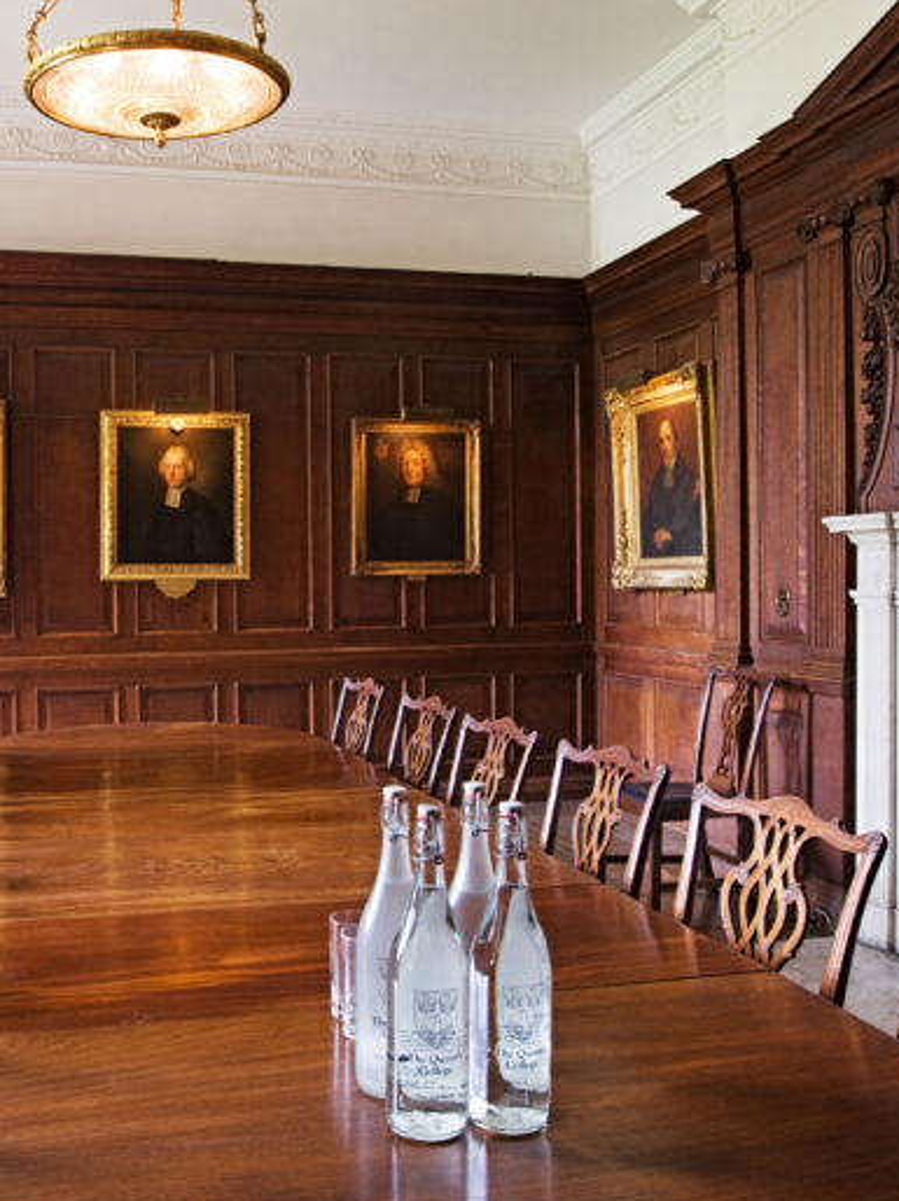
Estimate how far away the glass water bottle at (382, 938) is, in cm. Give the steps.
Opposite edges: (403, 786), (360, 1091)
Real span ~ 35.8 cm
Apparent span = sqrt((403 - 360)**2 + (1091 - 786)**2) = 308 px
Focal length ~ 1260 px
Depth = focal length * real span / apparent span = 1260 * 35.8 / 308 = 146.5 cm
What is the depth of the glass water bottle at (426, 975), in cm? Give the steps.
Opposite edges: (428, 803), (426, 1144)
Real span ~ 35.5 cm
Apparent span = sqrt((428 - 426)**2 + (1144 - 803)**2) = 341 px
Depth = focal length * real span / apparent span = 1260 * 35.5 / 341 = 131.2 cm
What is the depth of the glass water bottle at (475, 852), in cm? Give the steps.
Opposite edges: (484, 783), (463, 940)
Real span ~ 19.9 cm
Apparent span = sqrt((484 - 463)**2 + (940 - 783)**2) = 158 px
Depth = focal length * real span / apparent span = 1260 * 19.9 / 158 = 158.7 cm
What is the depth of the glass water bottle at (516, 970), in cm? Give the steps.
Opposite edges: (509, 800), (507, 1137)
Real span ~ 35.5 cm
Apparent span = sqrt((509 - 507)**2 + (1137 - 800)**2) = 337 px
Depth = focal length * real span / apparent span = 1260 * 35.5 / 337 = 132.7 cm
